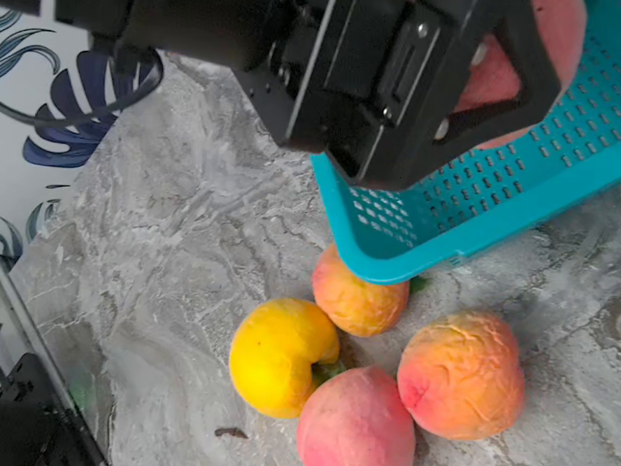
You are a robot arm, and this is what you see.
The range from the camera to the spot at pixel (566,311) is 290 mm.
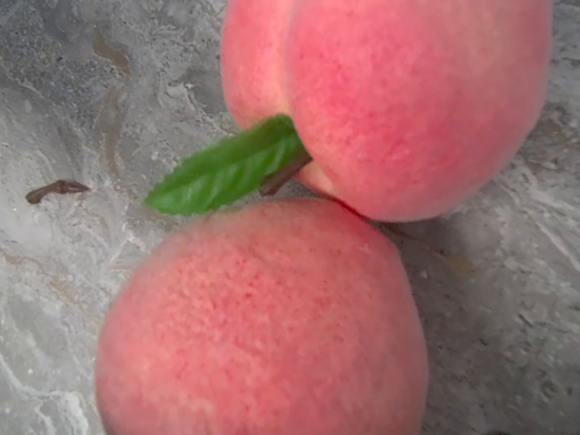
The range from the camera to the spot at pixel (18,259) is 201 mm.
